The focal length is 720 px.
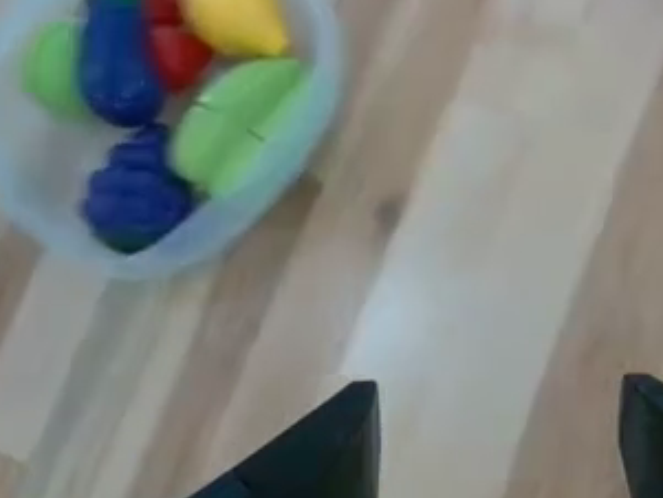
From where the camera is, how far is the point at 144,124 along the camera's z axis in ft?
1.156

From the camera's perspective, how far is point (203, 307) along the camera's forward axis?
1.183 ft

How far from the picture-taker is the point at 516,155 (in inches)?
12.92

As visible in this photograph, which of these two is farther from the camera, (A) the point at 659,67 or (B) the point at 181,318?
(B) the point at 181,318

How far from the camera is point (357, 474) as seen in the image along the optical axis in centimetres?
8.6

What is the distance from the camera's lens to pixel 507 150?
1.083 feet

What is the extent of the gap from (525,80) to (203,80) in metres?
0.162

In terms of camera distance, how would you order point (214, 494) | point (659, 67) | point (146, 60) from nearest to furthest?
point (214, 494) < point (659, 67) < point (146, 60)

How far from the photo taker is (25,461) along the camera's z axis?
1.217ft

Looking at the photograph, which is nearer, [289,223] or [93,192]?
[93,192]

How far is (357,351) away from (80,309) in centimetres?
14.9

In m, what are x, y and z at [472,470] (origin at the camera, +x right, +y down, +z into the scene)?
(0.061, 0.096, 0.301)

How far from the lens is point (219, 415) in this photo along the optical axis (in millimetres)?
345

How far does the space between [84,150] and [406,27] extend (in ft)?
0.596

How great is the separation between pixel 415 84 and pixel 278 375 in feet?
0.510

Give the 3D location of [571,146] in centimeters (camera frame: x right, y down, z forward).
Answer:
(11.1, -4.7, 32.1)

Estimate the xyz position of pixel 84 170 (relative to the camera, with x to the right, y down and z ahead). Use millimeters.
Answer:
(-128, -40, 398)

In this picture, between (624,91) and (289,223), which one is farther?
(289,223)

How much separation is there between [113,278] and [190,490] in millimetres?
114

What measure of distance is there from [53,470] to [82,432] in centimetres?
2.3

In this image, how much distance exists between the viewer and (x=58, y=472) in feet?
1.194

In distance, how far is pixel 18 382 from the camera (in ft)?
1.256

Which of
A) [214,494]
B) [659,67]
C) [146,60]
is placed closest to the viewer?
[214,494]
